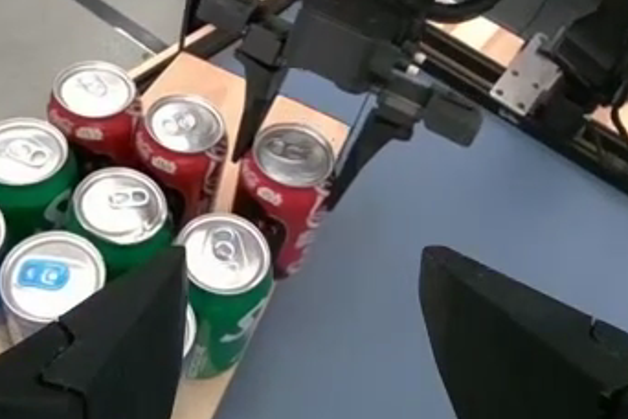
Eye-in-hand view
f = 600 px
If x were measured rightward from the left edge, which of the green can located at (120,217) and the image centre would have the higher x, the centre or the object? the centre
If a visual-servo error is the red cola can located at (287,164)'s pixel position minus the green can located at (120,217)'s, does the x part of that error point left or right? right
